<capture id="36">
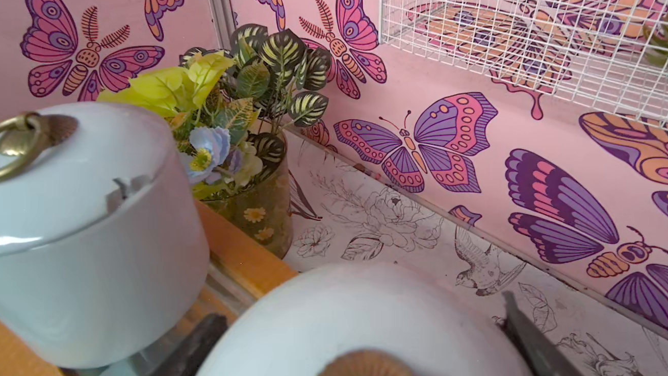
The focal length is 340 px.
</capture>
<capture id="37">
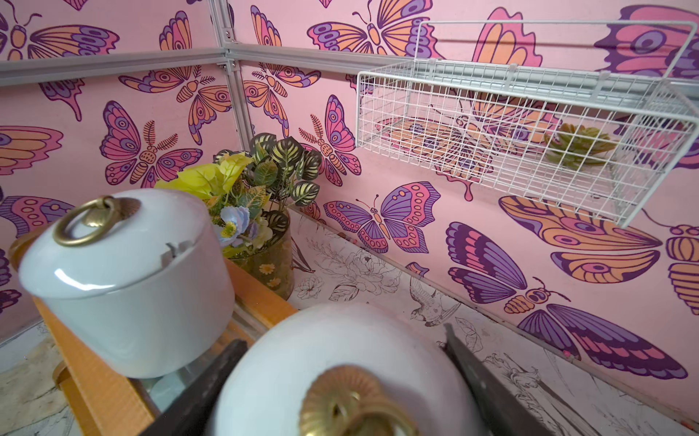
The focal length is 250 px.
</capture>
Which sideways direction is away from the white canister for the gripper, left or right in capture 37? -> right
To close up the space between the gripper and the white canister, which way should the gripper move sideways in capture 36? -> left
